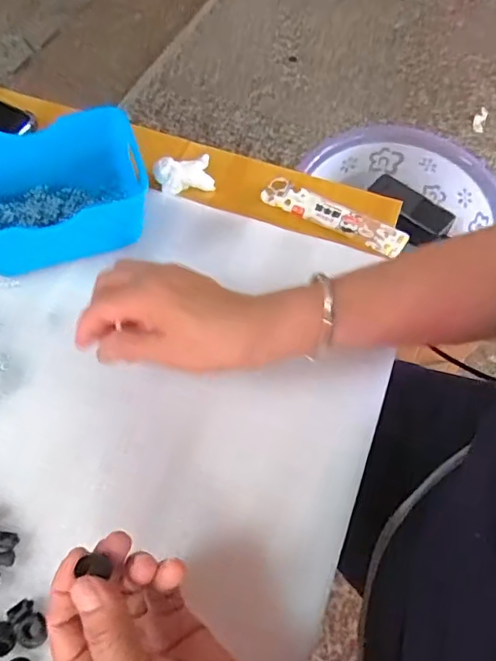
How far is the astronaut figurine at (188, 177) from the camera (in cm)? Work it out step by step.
Edge pixels: (155, 181), (212, 177)
Physical size ≈ 5.2 cm
Apparent size = sqrt((212 - 155)^2 + (181 - 177)^2) = 57 px
Focal length ≈ 540 px
Depth = focal length * physical size / apparent size = 540 * 5.2 / 57 = 49.3 cm
